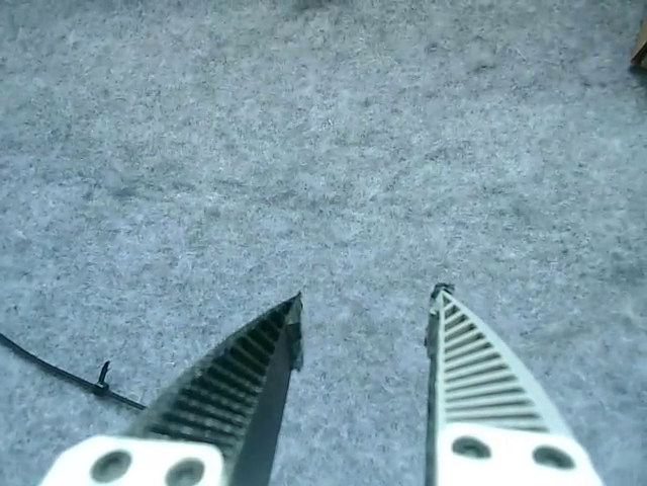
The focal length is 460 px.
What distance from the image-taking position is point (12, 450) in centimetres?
18.6

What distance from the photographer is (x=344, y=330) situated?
18.9 cm

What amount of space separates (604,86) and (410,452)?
0.606 feet

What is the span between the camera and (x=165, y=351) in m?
0.193

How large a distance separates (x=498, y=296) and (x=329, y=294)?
0.230 feet

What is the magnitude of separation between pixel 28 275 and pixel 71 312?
2.9cm

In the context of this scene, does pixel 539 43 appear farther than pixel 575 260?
Yes

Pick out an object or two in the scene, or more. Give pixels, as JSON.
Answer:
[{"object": "thin black cable", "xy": [62, 374]}]

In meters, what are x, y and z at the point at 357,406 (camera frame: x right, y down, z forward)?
(0.014, 0.064, 0.181)

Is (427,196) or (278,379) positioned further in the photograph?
(427,196)

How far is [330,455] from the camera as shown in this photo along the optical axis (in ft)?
0.578

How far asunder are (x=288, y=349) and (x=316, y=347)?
0.070 metres

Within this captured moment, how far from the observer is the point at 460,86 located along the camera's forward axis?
0.219m

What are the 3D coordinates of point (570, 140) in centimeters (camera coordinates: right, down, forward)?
(11.2, -4.6, 20.6)

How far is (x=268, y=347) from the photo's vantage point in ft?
0.362

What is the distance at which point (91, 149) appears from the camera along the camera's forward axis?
0.225m

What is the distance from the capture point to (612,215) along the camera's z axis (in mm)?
195

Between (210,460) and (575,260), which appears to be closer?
(210,460)
